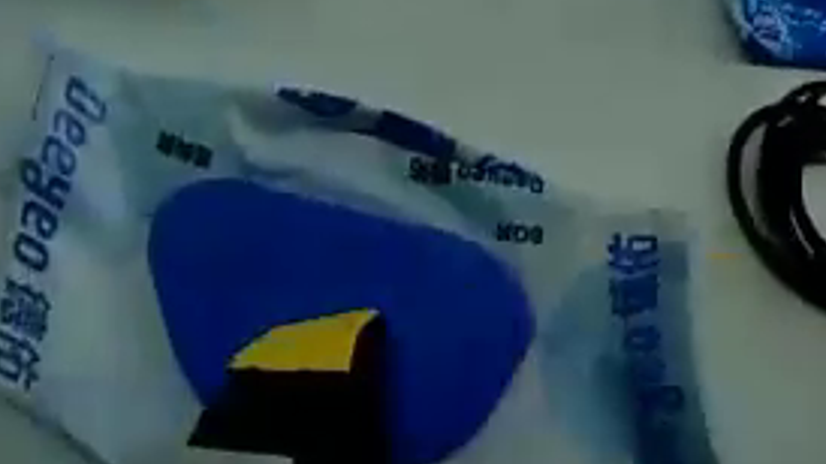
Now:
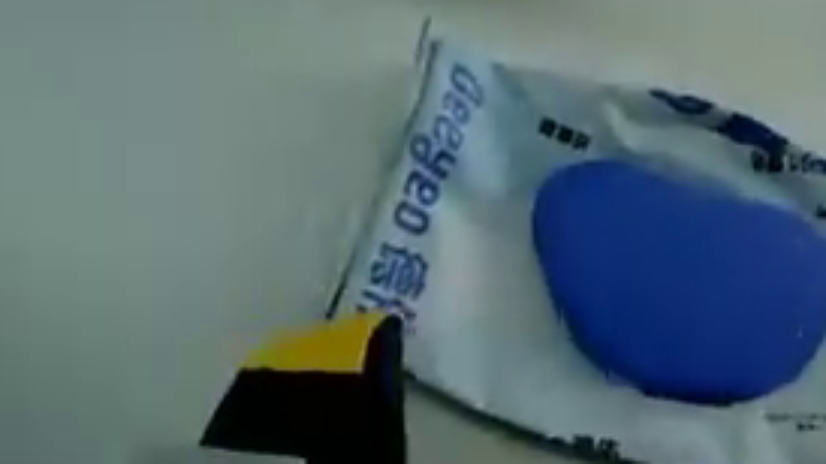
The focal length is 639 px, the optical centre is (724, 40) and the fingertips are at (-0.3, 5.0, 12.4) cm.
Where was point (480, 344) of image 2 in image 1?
[105, 394]
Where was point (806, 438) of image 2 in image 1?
out of view
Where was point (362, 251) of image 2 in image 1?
out of view
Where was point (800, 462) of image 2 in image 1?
out of view
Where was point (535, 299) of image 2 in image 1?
[152, 345]
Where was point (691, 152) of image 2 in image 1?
[333, 163]
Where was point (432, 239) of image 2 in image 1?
[52, 276]
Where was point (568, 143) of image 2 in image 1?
[188, 159]
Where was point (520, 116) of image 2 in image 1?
[139, 131]
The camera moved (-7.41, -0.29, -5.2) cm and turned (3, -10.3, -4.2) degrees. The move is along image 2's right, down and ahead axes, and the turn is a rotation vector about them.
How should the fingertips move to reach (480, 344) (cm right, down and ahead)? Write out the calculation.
Same point in image 1: (105, 394)
Lens distortion: too large to triangulate
Estimated depth ≈ 15.1 cm
Right of the camera ≈ -6.6 cm
Down from the camera ≈ 8.3 cm
From the fingertips = (right, down, depth) - fingertips = (-6.6, 8.3, 15.1) - (-0.3, 5.0, 12.4) = (-6.3, 3.3, 2.7) cm
Between the fingers? no
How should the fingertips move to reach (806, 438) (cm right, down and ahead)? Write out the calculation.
Same point in image 1: out of view, so can't triangulate
Estimated depth ≈ 17.1 cm
Right of the camera ≈ 2.6 cm
Down from the camera ≈ 12.5 cm
From the fingertips = (right, down, depth) - fingertips = (2.6, 12.5, 17.1) - (-0.3, 5.0, 12.4) = (2.9, 7.5, 4.7) cm
Between the fingers? no
